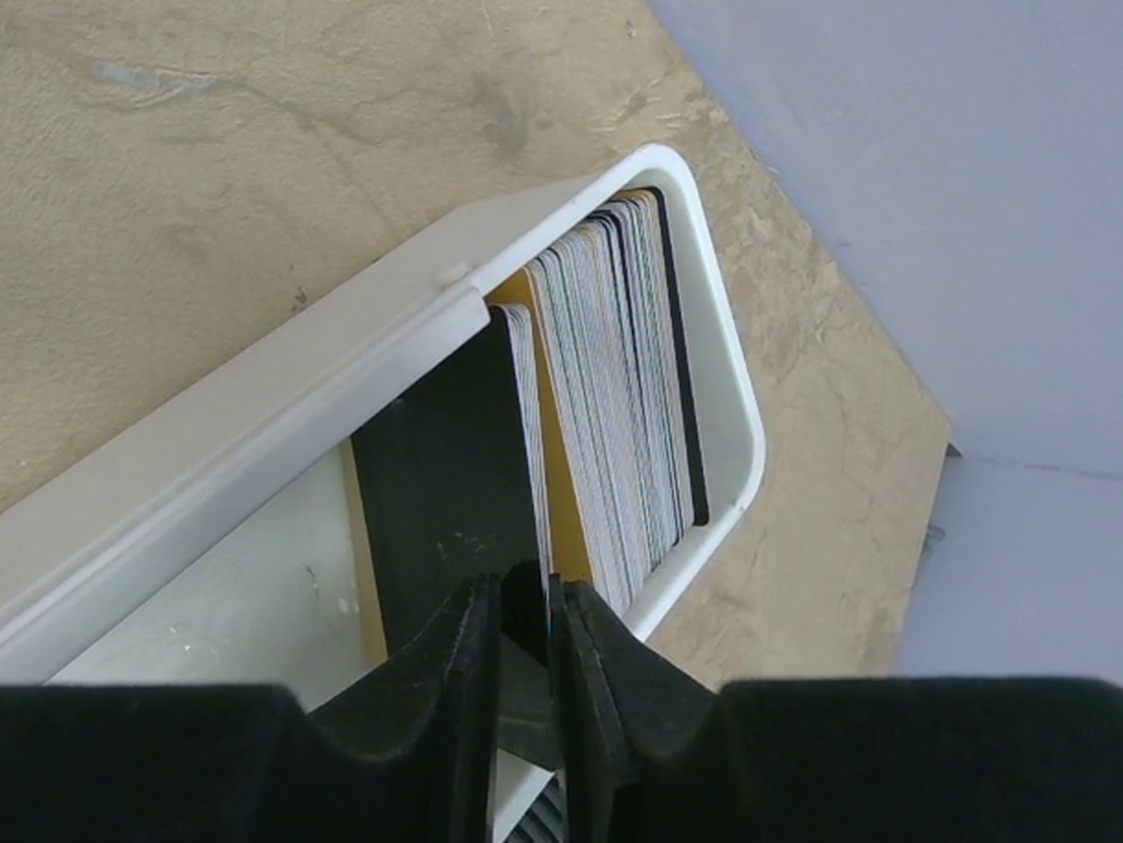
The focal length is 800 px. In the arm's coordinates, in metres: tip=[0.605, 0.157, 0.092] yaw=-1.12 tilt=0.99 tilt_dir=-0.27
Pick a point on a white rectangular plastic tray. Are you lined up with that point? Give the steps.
White rectangular plastic tray: pixel (15, 599)
Spot straight below the gripper: (338, 552)
Error right in the image ≈ -0.076 m
Error up in the image ≈ 0.015 m, ignoring height (the point only appears below the landing spot because of the viewpoint)
Image right, in the arm's axes = (cos(yaw), sin(yaw)) = (cos(-1.12), sin(-1.12)) = (0.436, -0.900)
Image up, in the arm's axes = (-sin(yaw), cos(yaw)) = (0.900, 0.436)
Move = error right · image right + error up · image up = -0.076 · (0.436, -0.900) + 0.015 · (0.900, 0.436) = (-0.020, 0.075) m
Target = tip + move = (0.605, 0.157) + (-0.020, 0.075) = (0.585, 0.232) m
Distance to move = √((-0.020)² + 0.075²) = 0.078 m
Lined up (within 0.02 m)? 0.078 ≥ 0.02, so no
